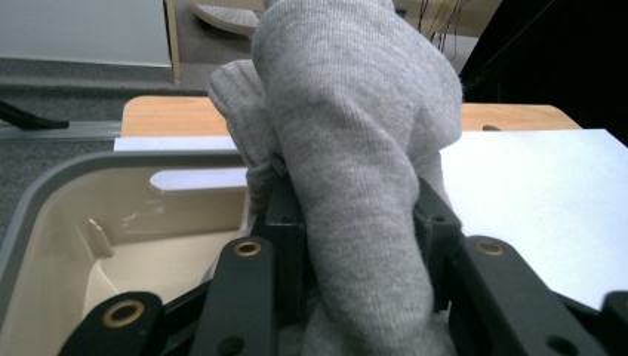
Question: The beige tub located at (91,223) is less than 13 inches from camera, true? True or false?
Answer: True.

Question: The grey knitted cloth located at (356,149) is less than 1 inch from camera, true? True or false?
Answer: False.

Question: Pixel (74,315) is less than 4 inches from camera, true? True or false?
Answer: False.

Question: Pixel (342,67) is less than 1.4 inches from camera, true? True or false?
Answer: False.

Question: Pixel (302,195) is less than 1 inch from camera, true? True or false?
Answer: False.

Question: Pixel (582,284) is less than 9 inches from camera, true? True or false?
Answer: False.

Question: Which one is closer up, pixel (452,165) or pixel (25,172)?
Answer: pixel (452,165)

